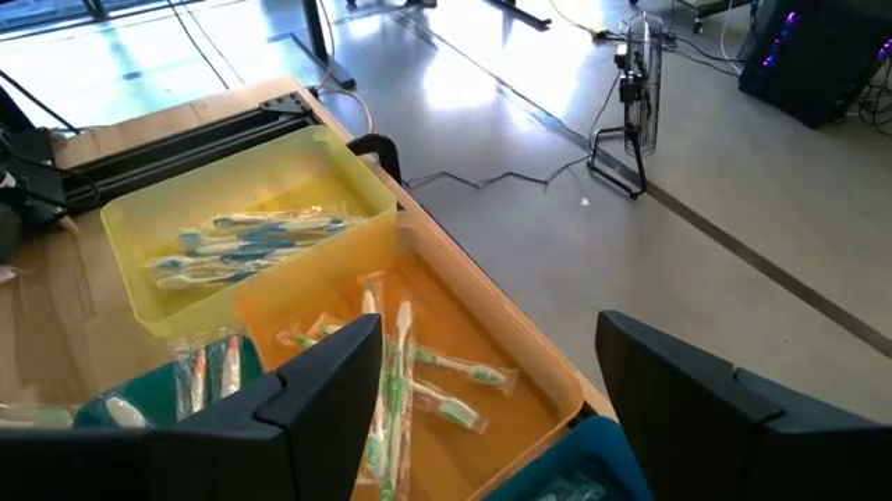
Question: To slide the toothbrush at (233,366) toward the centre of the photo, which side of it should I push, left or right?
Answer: left

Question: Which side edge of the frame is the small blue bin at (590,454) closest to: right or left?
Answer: right

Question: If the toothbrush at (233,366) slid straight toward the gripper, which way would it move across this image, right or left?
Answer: right

